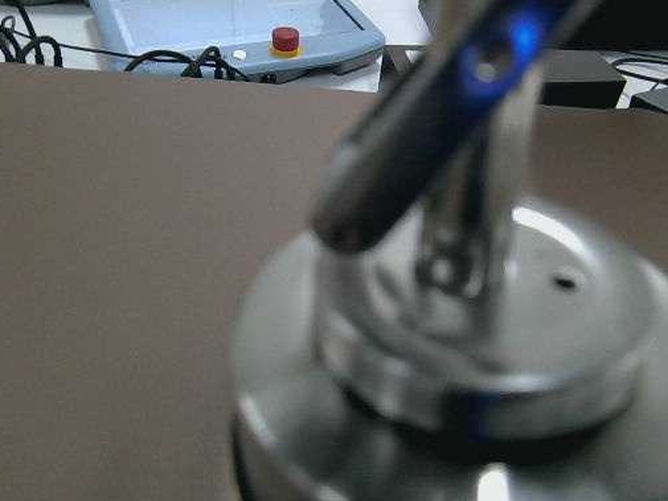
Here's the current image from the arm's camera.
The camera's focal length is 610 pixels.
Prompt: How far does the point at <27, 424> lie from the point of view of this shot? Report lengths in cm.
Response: roughly 24.5 cm

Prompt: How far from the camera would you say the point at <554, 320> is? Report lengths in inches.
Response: roughly 4.3 in

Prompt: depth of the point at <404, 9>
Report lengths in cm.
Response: roughly 83.5 cm

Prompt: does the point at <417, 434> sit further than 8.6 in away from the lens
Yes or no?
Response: no

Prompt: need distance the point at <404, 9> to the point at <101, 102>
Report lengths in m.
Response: roughly 0.534 m

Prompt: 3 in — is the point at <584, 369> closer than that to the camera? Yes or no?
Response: no

